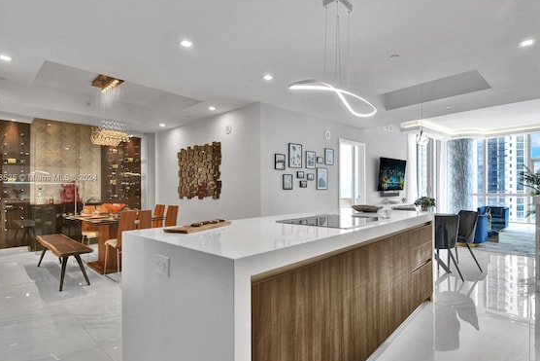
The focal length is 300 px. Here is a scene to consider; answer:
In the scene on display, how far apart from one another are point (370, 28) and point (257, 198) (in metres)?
3.01

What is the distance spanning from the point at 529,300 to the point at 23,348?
482 centimetres

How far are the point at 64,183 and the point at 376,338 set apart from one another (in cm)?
687

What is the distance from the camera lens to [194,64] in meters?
3.57

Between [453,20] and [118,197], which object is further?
[118,197]

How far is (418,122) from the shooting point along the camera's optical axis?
8300mm

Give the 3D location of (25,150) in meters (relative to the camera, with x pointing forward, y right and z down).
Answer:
(6.21, -4.80, -0.59)

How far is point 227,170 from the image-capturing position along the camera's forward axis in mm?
5583

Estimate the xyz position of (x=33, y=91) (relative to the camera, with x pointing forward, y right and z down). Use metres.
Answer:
(5.19, -3.89, -1.46)

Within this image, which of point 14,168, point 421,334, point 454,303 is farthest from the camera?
point 14,168

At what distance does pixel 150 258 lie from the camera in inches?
66.9

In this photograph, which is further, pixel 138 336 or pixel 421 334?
pixel 421 334

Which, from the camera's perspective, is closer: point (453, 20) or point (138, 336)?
point (138, 336)

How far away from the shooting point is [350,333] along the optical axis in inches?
71.6

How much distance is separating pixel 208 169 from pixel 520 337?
198 inches

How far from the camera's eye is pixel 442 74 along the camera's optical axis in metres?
3.70

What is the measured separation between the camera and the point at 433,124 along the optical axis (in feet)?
28.6

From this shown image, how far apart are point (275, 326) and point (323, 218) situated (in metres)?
1.42

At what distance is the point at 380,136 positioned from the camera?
791 centimetres

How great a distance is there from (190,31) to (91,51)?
3.89ft

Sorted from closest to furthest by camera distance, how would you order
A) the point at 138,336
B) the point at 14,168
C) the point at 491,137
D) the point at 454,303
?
the point at 138,336, the point at 454,303, the point at 14,168, the point at 491,137

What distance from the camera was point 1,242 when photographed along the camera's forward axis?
19.8ft

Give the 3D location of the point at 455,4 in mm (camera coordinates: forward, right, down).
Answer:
(2292, 1449, -1369)
